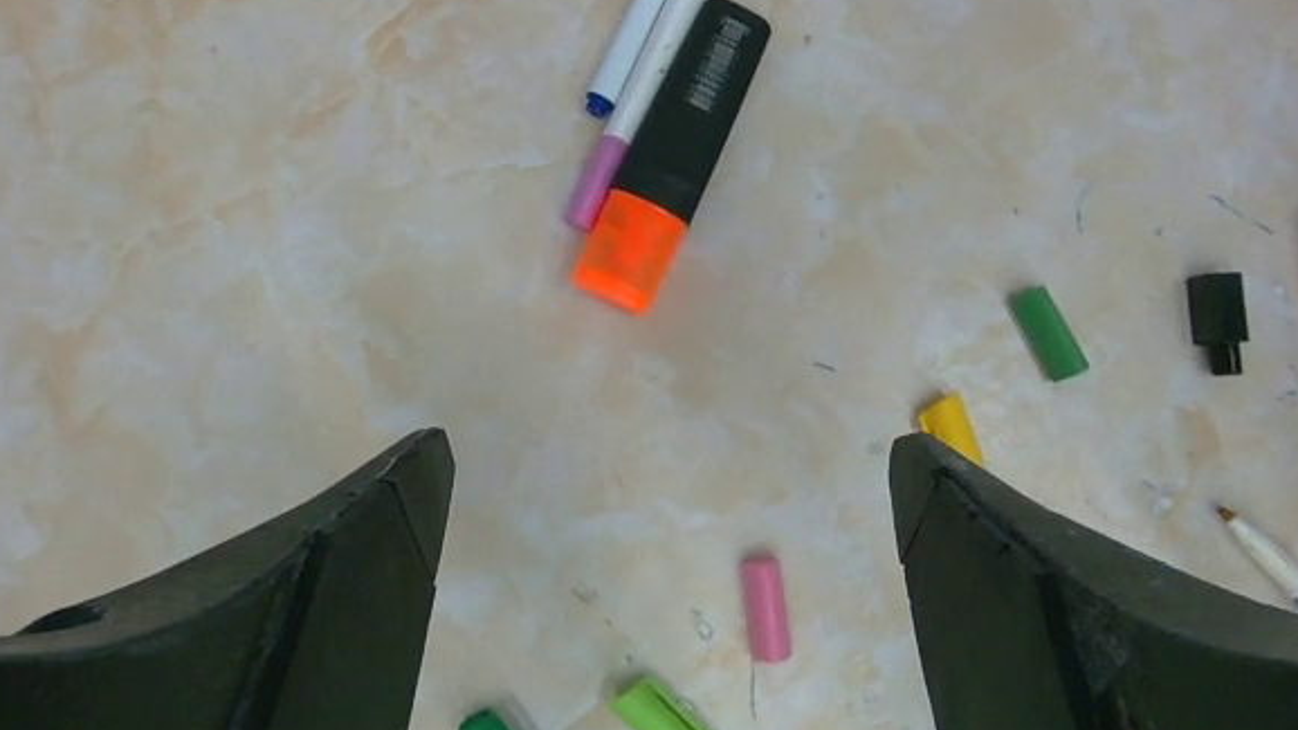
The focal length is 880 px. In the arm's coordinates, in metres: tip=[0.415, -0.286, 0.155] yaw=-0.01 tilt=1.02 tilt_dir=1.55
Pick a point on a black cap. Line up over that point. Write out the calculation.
Black cap: at (1213, 293)
Going straight down, the gripper lands at: (678, 466)
Gap right in the picture: about 0.174 m
Gap up in the picture: about 0.055 m
Picture right, in the arm's axes = (cos(yaw), sin(yaw)) = (cos(-0.01), sin(-0.01)) = (1.000, -0.010)
Picture up, in the arm's axes = (-sin(yaw), cos(yaw)) = (0.010, 1.000)
Move = gap right * picture right + gap up * picture up = 0.174 * (1.000, -0.010) + 0.055 * (0.010, 1.000) = (0.175, 0.053) m
New position = tip + move = (0.415, -0.286) + (0.175, 0.053) = (0.590, -0.233) m
Length of the move = sqrt(0.175^2 + 0.053^2) = 0.183 m
Lined up before the move (within 0.02 m)? 0.183 >= 0.02, so no
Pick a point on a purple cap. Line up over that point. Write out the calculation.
Purple cap: at (600, 165)
Going straight down, the gripper lands at: (678, 466)
Gap right in the picture: about -0.024 m
Gap up in the picture: about 0.096 m
Picture right, in the arm's axes = (cos(yaw), sin(yaw)) = (cos(-0.01), sin(-0.01)) = (1.000, -0.010)
Picture up, in the arm's axes = (-sin(yaw), cos(yaw)) = (0.010, 1.000)
Move = gap right * picture right + gap up * picture up = -0.024 * (1.000, -0.010) + 0.096 * (0.010, 1.000) = (-0.023, 0.096) m
New position = tip + move = (0.415, -0.286) + (-0.023, 0.096) = (0.392, -0.190) m
Length of the move = sqrt((-0.023)^2 + 0.096^2) = 0.099 m
Lined up before the move (within 0.02 m)? 0.099 >= 0.02, so no
